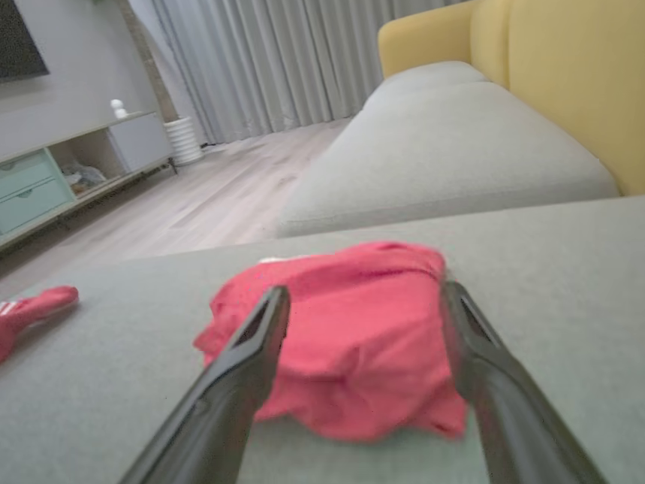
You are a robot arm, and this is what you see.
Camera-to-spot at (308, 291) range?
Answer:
From the lens, the spot at (308, 291) is about 0.24 m away.
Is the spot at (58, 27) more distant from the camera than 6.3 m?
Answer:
No.
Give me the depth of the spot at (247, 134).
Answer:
The distance from the camera to the spot at (247, 134) comes out to 3.93 m.
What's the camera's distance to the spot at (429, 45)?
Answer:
In this image, the depth of the spot at (429, 45) is roughly 2.44 m.
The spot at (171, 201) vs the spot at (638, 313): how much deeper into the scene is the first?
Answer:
Taking the spot at (638, 313) as the reference, the spot at (171, 201) is farther away by 2.20 m.
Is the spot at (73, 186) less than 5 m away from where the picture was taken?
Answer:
Yes.
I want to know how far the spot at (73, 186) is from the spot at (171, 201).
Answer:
A string stretched from the spot at (73, 186) to the spot at (171, 201) would measure 0.61 m.
